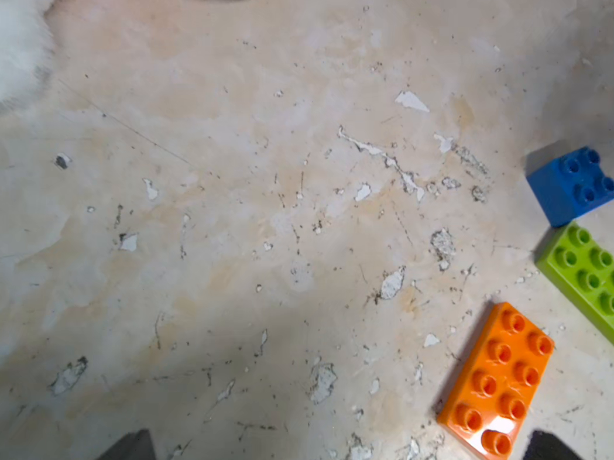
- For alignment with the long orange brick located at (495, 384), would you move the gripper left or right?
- It's right for the long orange brick located at (495, 384).
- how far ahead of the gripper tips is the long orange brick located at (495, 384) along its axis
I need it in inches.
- Around 2.6 in to go.
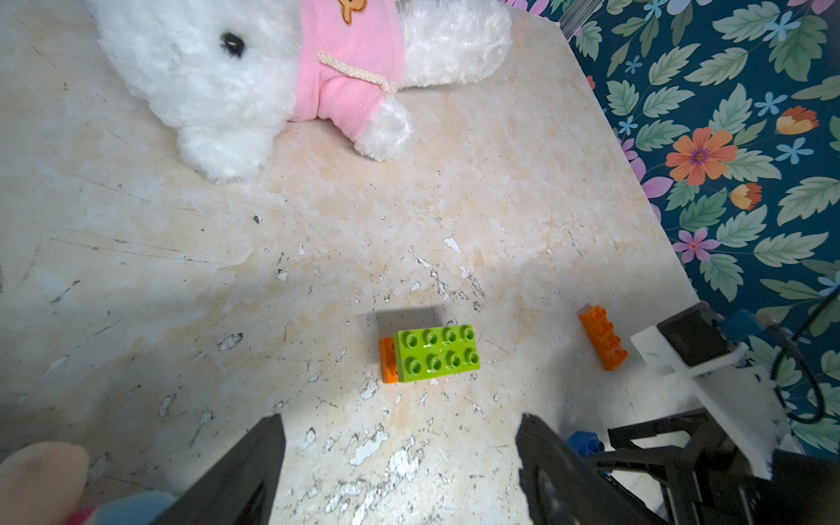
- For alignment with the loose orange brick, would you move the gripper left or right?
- It's right for the loose orange brick.
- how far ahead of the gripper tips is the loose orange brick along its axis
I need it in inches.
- Around 7.9 in to go.
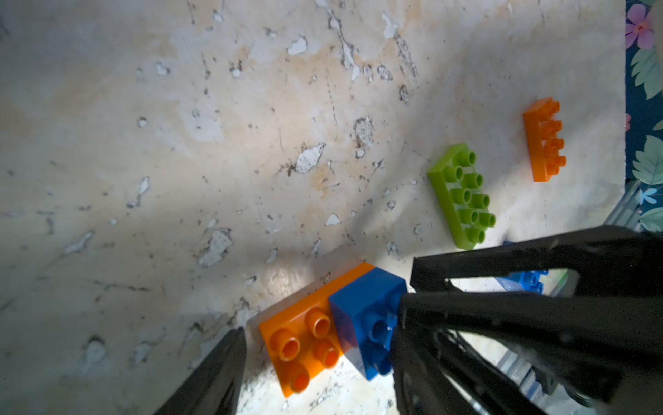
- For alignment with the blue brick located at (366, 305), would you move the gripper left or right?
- It's right for the blue brick located at (366, 305).
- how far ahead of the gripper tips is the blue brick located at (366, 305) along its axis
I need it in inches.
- Around 0.3 in to go.
